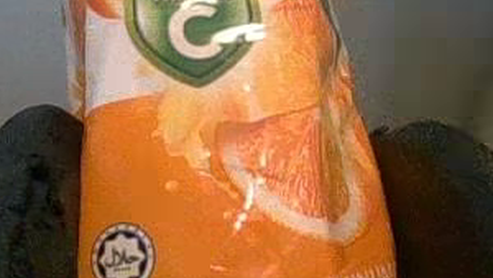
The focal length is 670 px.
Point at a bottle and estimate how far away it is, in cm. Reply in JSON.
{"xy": [237, 267], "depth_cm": 7.3}
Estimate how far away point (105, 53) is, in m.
0.089
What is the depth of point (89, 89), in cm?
9.0
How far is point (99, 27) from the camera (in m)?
0.091
